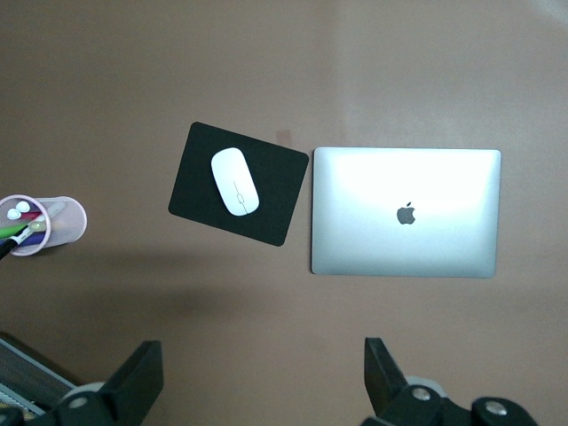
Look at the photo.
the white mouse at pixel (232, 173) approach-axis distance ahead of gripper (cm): 40.3
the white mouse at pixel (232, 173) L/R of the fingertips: left
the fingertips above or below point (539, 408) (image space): above
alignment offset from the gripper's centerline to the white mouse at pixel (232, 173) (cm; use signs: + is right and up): [-7.9, 9.7]
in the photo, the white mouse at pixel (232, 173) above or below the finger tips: above
